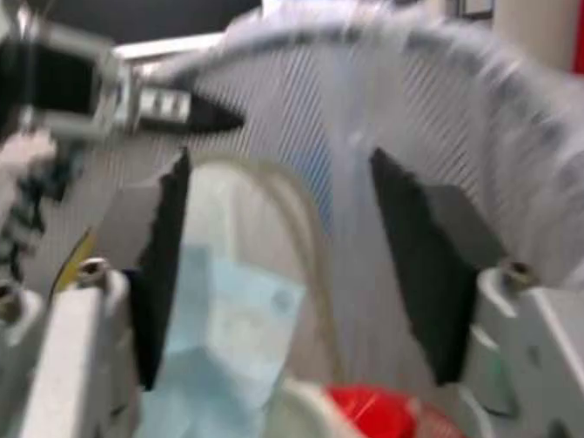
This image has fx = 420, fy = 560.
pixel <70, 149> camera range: 0.192 m
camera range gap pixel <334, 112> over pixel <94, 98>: 0.042 m
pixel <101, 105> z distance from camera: 0.185 m
